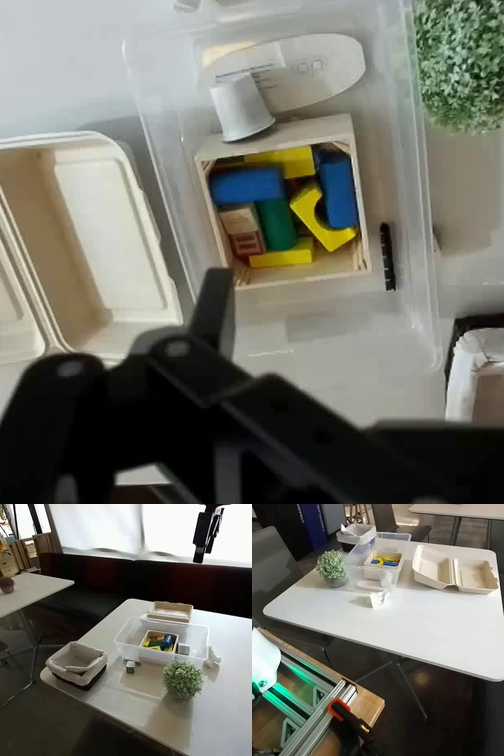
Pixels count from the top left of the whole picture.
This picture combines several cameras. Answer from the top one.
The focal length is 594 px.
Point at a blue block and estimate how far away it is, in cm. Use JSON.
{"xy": [246, 185], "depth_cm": 50.7}
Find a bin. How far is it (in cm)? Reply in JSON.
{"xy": [339, 326], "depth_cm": 61.3}
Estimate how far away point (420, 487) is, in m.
0.072
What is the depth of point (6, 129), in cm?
55.5
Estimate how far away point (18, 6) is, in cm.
50.7
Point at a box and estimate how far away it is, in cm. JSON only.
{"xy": [311, 134], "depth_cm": 49.0}
